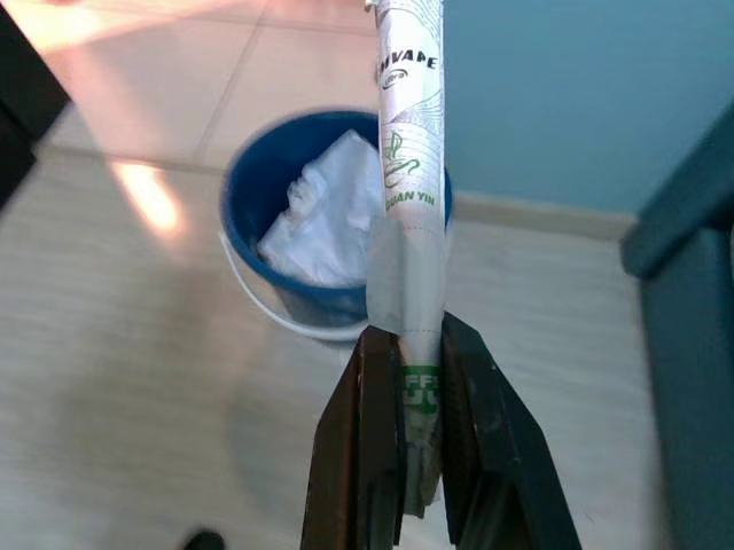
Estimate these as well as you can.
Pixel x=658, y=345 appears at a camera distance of 74.4cm.
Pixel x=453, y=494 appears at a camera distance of 7.6cm.
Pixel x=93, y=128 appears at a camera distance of 101.9cm.
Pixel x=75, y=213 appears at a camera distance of 91.2cm.
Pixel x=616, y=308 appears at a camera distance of 80.8cm.
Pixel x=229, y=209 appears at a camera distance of 57.8cm.
